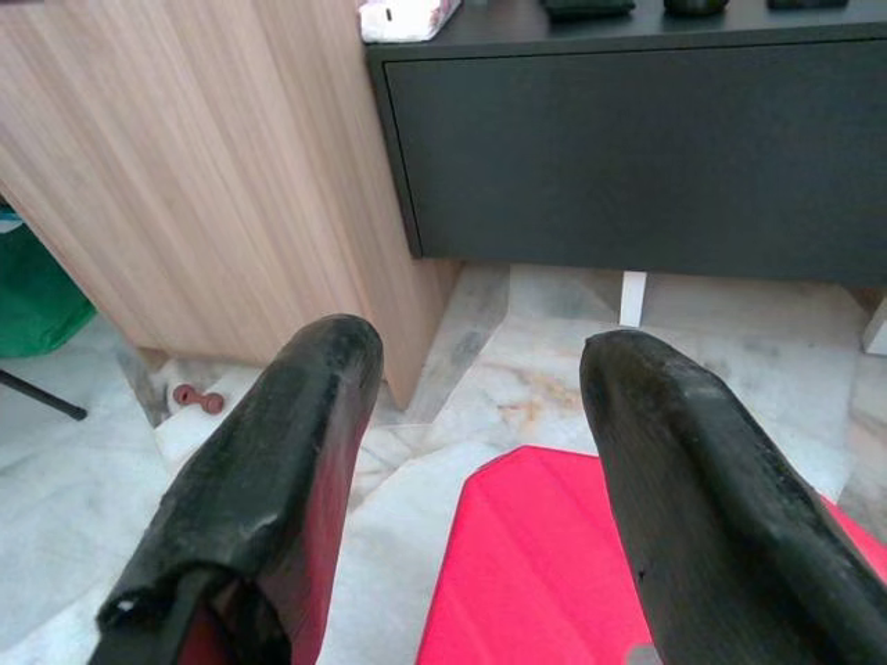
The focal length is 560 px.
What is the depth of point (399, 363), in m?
0.939
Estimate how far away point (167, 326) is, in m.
1.011
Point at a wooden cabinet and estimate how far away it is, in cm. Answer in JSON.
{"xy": [179, 179], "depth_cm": 72.5}
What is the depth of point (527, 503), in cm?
37.2
